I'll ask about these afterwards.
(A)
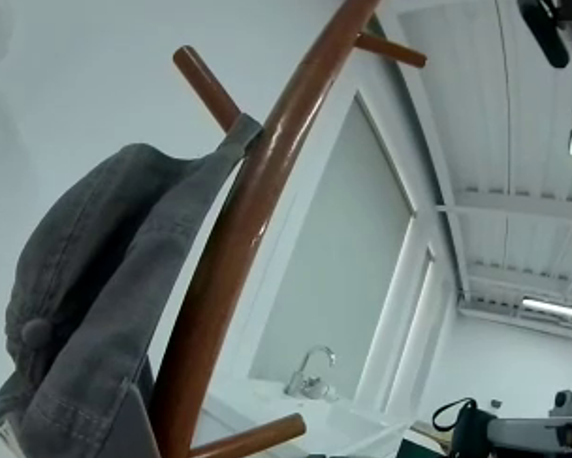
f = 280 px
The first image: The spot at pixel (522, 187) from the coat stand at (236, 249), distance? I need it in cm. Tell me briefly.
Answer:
About 286.1 centimeters.
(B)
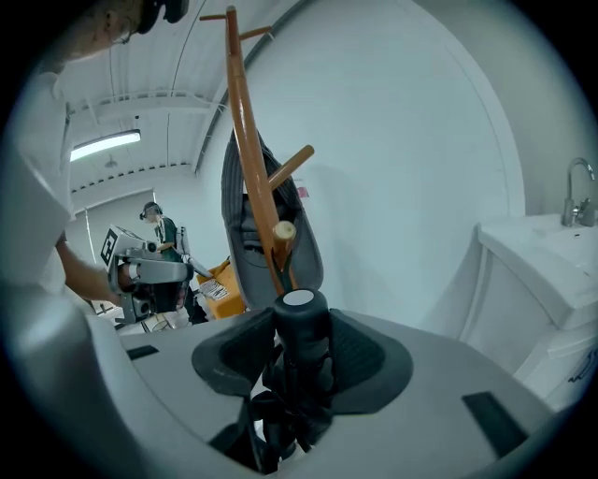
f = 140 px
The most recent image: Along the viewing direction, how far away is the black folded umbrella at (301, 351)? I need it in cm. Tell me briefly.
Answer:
Roughly 10.1 centimeters.
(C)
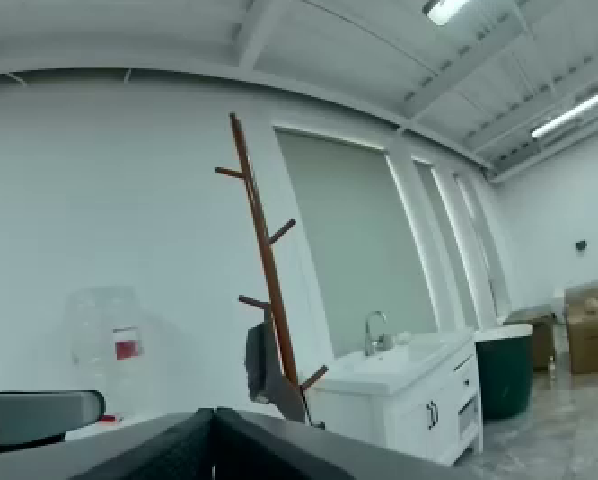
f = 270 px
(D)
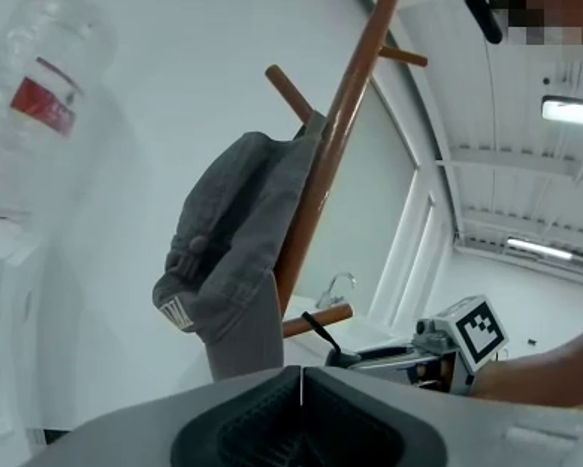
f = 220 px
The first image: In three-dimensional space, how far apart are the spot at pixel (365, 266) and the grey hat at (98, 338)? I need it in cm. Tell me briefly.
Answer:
About 199.3 centimeters, straight-line.
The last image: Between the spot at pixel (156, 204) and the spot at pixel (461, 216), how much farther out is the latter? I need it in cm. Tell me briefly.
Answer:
Something like 260.0 centimeters.
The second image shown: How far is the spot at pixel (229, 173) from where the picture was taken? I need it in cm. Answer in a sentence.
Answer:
The depth is 19.2 centimeters.
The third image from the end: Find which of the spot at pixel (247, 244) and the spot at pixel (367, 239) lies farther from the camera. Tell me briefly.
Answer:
The spot at pixel (367, 239), by depth.
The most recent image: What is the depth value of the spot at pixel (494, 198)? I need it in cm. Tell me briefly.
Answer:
Around 263.6 centimeters.
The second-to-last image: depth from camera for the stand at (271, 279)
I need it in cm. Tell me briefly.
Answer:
Roughly 69.2 centimeters from the viewpoint.
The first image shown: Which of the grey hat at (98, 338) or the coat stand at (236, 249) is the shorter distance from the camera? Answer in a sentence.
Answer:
The grey hat is in front.
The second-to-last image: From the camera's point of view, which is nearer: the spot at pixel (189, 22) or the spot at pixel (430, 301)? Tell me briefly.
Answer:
Looks like the spot at pixel (189, 22).
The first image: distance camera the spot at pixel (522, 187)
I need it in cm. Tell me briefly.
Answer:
Roughly 209.5 centimeters.
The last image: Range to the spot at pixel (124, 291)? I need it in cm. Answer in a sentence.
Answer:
The spot at pixel (124, 291) sits about 61.7 centimeters away.
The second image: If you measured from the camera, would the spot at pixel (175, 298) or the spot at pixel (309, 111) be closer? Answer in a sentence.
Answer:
The spot at pixel (175, 298) is in front.
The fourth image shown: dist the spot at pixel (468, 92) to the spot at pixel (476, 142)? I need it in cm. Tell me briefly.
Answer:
About 71.8 centimeters apart.
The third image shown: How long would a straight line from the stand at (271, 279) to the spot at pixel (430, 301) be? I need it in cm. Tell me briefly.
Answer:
Close to 233.3 centimeters.
